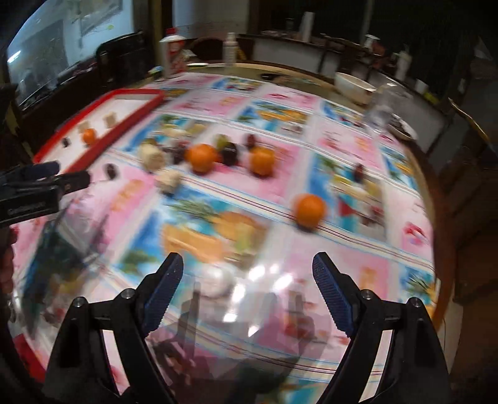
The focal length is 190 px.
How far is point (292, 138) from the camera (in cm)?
29.8
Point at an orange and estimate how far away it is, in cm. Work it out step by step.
Position in the image: (310, 208)
Opposite edges: (303, 227), (314, 195)
Size in pixels = √((314 − 303)² + (227 − 195)²) = 34 px
Physical size ≈ 3.4 cm
Depth = focal length × physical size ÷ size in pixels = 190 × 3.4 ÷ 34 = 19.0 cm
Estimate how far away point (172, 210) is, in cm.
19.9
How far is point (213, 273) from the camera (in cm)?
16.3
